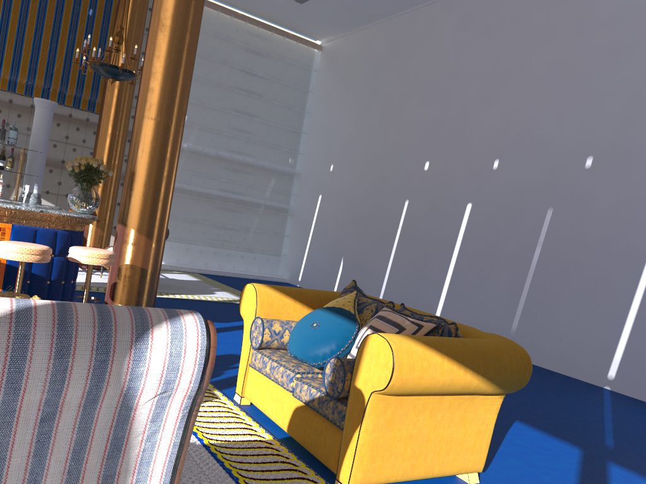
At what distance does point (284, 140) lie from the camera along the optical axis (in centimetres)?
1320

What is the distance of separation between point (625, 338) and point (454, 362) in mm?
4828

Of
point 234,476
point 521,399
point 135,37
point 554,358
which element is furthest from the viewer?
point 135,37

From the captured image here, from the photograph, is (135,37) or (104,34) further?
(104,34)

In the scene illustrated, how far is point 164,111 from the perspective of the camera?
558 cm

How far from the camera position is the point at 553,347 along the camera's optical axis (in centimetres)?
736

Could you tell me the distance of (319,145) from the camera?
12981 millimetres

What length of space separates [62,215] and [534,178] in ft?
19.9

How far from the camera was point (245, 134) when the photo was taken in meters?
12.7

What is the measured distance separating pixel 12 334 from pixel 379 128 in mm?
10411

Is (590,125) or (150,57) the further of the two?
(590,125)

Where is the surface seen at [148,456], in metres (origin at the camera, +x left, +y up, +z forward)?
(0.48, -0.54, 1.44)

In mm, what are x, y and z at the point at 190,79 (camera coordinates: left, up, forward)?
(1493, 1749, 5790)

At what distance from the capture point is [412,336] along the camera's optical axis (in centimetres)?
273

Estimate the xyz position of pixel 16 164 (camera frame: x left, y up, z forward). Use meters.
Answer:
(3.38, 0.89, 5.94)

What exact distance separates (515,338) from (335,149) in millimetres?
6218

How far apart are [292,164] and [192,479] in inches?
440

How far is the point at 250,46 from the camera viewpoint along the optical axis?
12.5 meters

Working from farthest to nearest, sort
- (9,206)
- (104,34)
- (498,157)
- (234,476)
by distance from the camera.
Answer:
(104,34) → (498,157) → (9,206) → (234,476)

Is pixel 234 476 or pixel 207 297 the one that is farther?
pixel 207 297

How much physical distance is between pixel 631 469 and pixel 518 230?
4.57 metres

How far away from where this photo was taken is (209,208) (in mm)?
12372

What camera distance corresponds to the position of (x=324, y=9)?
454 inches
